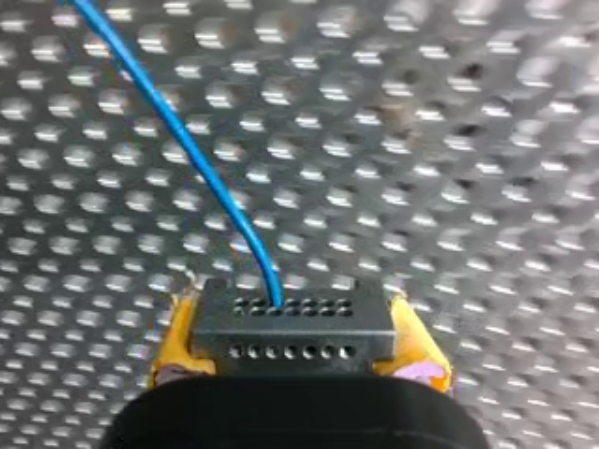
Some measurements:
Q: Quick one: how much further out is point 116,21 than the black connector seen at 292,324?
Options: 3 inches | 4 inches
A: 3 inches
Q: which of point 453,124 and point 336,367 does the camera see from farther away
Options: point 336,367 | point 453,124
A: point 453,124
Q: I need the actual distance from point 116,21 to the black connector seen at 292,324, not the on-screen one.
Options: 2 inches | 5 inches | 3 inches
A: 5 inches
